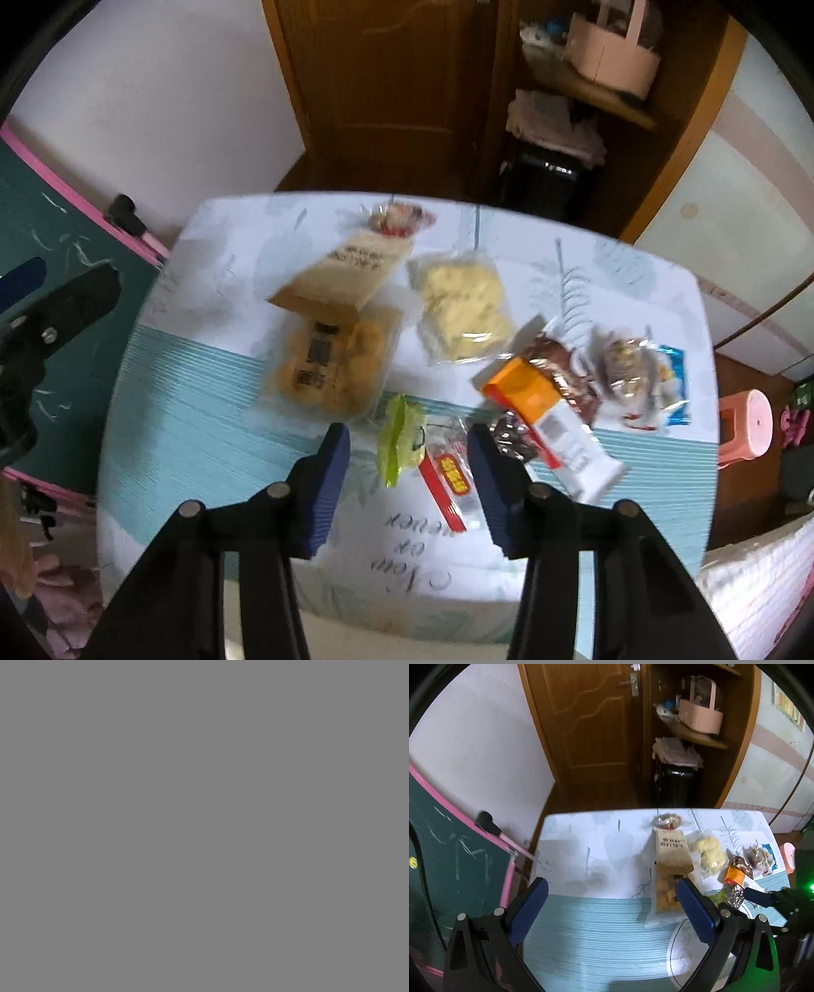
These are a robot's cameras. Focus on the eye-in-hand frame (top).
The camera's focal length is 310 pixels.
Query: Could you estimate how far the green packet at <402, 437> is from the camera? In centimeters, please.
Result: 15.8 centimeters.
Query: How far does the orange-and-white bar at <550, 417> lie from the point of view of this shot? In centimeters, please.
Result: 19.4 centimeters.
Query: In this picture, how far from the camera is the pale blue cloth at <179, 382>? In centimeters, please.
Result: 23.8 centimeters.
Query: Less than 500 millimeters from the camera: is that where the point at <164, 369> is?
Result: Yep.
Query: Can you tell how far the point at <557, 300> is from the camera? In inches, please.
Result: 9.8 inches.
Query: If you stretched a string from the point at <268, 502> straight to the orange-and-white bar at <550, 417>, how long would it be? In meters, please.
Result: 0.184 meters.
